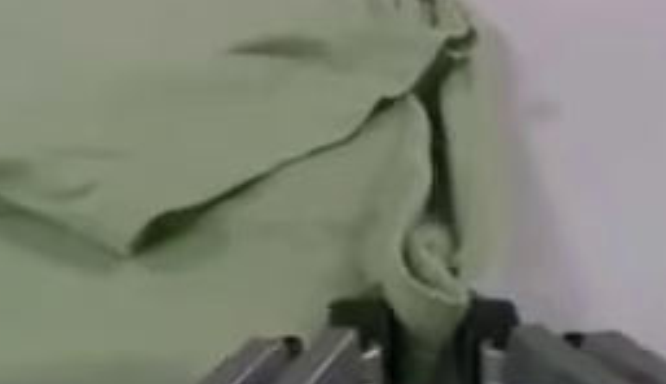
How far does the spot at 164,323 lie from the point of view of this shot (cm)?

26.3

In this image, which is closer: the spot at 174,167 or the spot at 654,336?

spot at 654,336

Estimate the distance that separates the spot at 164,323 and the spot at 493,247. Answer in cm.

10.2

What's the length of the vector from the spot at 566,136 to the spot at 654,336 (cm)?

10.1

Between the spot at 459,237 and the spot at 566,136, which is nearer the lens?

spot at 459,237

